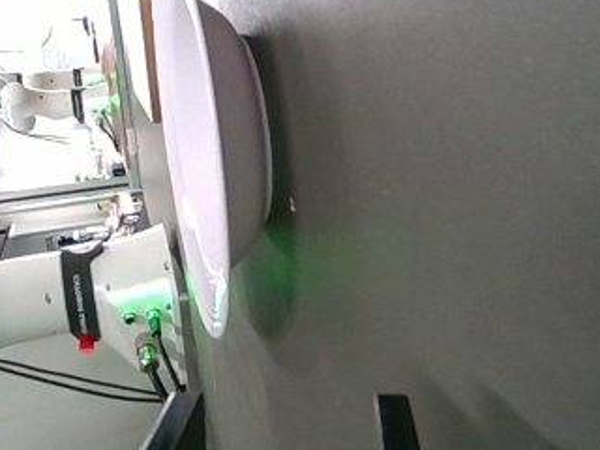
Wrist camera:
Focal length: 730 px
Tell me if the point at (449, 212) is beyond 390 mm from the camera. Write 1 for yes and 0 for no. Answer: 0
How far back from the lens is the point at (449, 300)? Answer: 19.0 cm
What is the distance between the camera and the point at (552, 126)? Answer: 13.5 cm
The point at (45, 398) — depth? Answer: 105.6 cm
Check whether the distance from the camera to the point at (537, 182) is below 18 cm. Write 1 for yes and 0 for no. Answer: 1
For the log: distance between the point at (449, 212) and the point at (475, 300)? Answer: 2.3 cm
